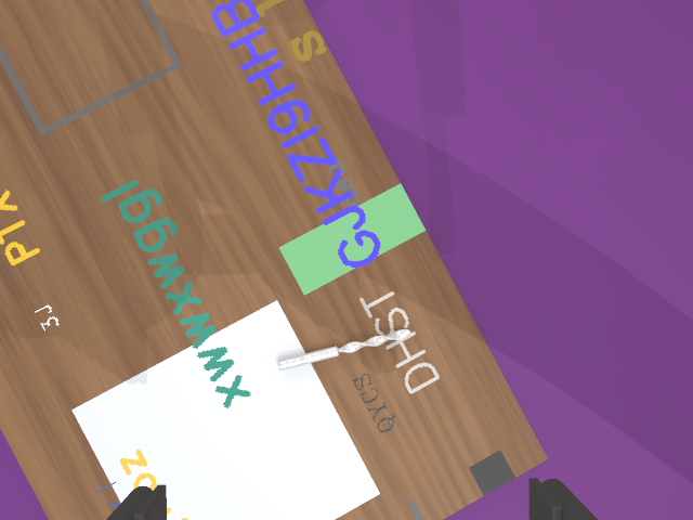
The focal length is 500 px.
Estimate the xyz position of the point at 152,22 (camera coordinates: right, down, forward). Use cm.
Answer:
(-8.6, -10.5, 22.1)

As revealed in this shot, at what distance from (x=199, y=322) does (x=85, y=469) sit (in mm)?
79

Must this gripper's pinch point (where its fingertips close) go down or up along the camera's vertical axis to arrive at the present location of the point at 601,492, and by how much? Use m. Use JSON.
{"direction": "down", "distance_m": 0.036}

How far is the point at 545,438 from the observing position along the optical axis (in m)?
0.227

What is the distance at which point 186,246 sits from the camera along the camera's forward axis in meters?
0.219

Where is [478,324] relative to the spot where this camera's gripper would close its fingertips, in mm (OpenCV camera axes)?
(59, -40, 94)

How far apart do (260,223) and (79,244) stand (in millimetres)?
78

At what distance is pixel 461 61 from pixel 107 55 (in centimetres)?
15.9

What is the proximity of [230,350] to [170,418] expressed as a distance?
0.039m

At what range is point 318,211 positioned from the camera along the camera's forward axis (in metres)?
0.223

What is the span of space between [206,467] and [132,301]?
0.079m

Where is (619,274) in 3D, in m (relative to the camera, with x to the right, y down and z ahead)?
(0.127, 0.007, 0.231)

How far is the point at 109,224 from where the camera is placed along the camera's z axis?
0.218m

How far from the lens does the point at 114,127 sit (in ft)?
0.719

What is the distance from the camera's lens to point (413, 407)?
0.222 metres

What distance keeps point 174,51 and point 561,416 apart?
0.785 feet

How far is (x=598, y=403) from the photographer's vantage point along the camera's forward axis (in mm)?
229

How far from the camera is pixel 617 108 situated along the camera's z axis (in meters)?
0.234

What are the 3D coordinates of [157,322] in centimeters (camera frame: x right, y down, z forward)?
(-8.2, 2.7, 21.8)

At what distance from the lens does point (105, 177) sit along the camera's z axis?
218 mm

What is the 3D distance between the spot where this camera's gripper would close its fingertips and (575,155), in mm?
187

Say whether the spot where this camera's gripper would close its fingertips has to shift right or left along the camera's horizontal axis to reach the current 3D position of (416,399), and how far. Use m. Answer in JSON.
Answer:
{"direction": "right", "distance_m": 0.031}
